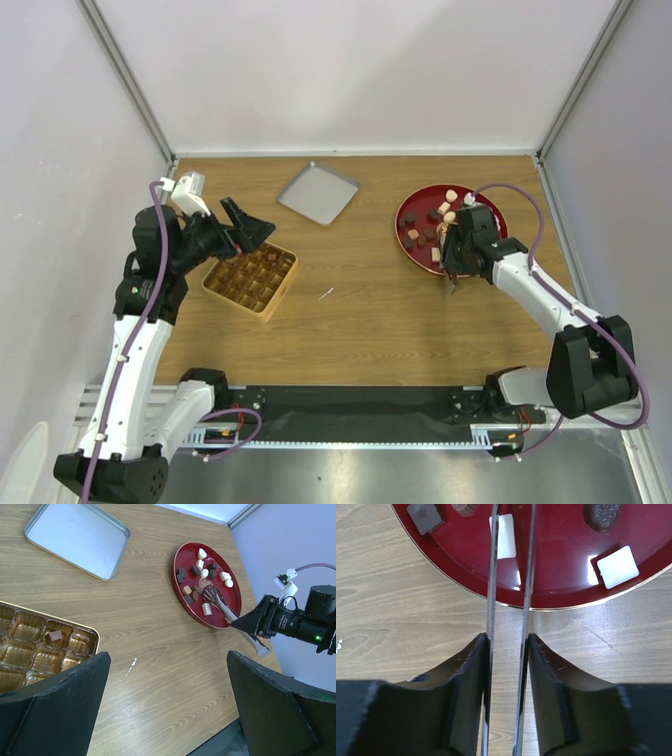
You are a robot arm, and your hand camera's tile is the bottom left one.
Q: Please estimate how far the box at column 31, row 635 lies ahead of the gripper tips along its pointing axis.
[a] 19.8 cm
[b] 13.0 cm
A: [b] 13.0 cm
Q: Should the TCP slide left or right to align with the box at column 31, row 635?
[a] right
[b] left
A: [b] left
